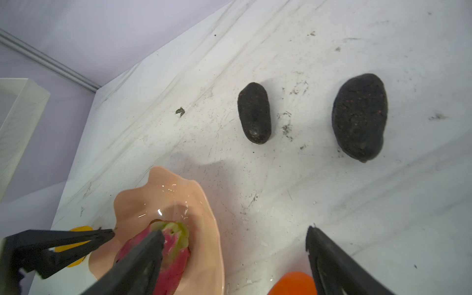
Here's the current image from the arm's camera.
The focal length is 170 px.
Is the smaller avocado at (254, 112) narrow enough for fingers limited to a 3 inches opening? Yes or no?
Yes.
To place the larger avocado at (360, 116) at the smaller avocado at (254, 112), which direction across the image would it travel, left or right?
Left.
